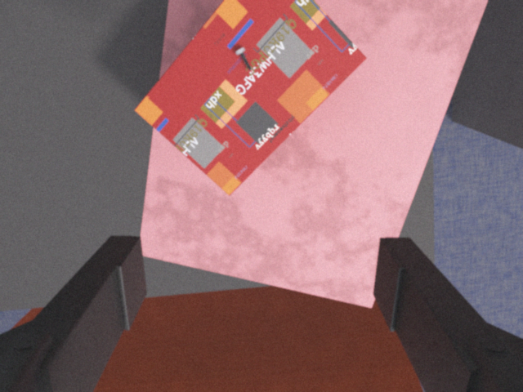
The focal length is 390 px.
Question: Distance of the bolt from the gripper fingertips?
1) 108.7cm
2) 61.4cm
3) 19.6cm
4) 34.7cm
Answer: 3

Question: Tell me the gap between the fingertips and the box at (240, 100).
1) 40.4cm
2) 19.3cm
Answer: 2

Question: Depth of the spot at (453, 35) from the viewer?
1) 91.5cm
2) 36.1cm
3) 145.8cm
4) 57.5cm
Answer: 2

Question: In the direction the gripper is pointing, how far off is the spot at (60, 251)?
1) 20.0cm
2) 30.3cm
Answer: 2

